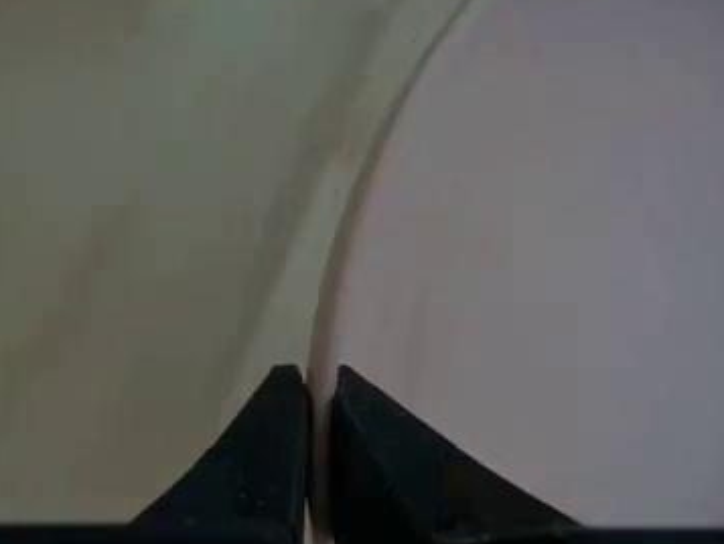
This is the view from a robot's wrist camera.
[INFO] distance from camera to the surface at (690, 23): 155 millimeters
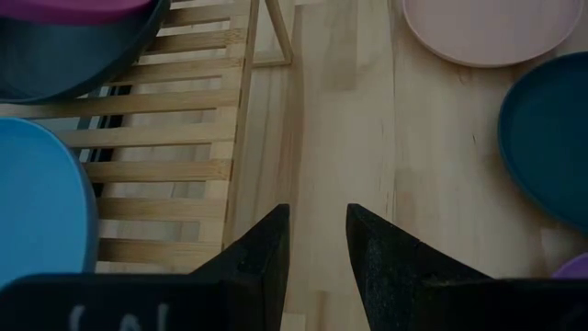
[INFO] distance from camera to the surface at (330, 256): 322 millimeters
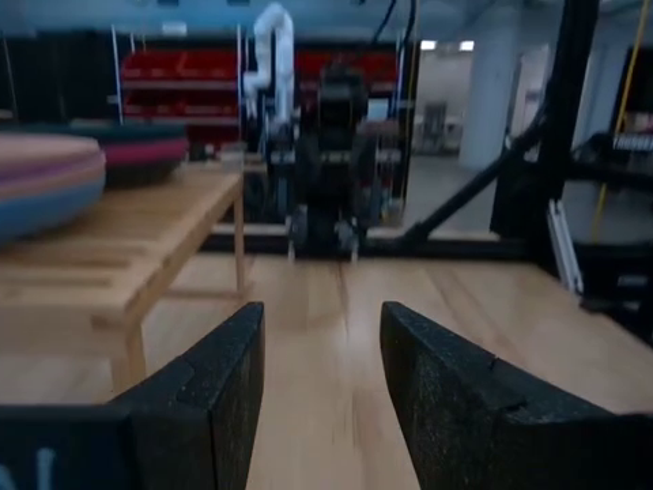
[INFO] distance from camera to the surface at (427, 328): 91 millimeters
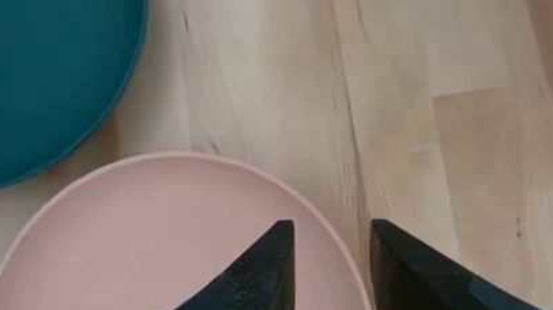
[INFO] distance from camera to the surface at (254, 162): 247 millimeters
